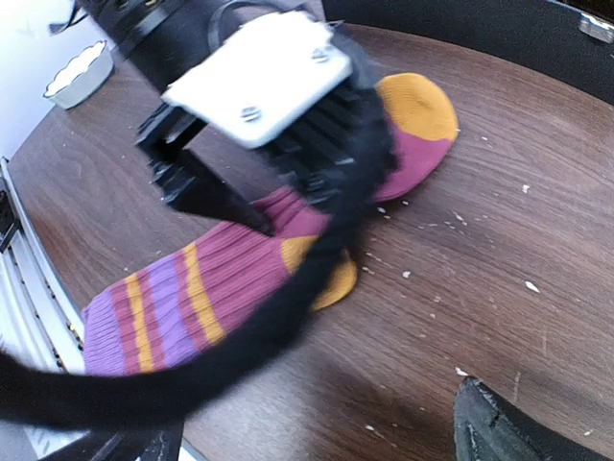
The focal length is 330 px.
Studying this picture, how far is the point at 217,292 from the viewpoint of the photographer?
19.5 centimetres

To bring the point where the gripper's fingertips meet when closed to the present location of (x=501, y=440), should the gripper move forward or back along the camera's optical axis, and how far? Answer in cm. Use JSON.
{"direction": "back", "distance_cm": 3.1}

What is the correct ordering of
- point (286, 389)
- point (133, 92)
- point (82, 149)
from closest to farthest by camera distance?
point (286, 389) → point (82, 149) → point (133, 92)

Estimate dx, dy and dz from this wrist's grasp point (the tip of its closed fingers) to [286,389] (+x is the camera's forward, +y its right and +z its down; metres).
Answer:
(0.070, -0.015, 0.033)

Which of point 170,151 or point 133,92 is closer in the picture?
point 170,151

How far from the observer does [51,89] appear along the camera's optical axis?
0.402 meters

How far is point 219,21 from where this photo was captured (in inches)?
4.65

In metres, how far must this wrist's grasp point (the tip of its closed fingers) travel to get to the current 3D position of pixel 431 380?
0.086

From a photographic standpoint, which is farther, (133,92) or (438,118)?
(133,92)

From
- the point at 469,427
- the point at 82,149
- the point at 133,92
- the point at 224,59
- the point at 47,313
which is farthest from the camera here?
the point at 133,92

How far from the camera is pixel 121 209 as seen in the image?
0.258 meters

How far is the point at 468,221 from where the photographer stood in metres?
0.184

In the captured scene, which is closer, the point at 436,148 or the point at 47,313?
the point at 436,148

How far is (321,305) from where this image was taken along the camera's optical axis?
7.08 inches

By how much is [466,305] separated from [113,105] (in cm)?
45.8

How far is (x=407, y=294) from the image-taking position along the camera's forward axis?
173mm

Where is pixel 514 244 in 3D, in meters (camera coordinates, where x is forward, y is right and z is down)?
(0.170, 0.122, 0.010)

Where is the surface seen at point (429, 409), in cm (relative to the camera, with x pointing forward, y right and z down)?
(14.1, 6.0, 9.2)

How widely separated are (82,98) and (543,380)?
628mm

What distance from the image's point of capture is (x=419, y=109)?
0.202 m

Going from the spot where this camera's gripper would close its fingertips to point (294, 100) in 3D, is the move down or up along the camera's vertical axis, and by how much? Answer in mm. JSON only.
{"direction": "up", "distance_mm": 88}

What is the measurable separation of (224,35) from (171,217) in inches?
6.18

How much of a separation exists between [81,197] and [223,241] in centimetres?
20.7

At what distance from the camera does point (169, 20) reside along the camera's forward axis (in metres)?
0.110

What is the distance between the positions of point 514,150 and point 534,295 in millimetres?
107

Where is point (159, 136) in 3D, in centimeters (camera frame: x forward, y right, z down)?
(12.8, -6.6, -4.0)

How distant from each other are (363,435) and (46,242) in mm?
349
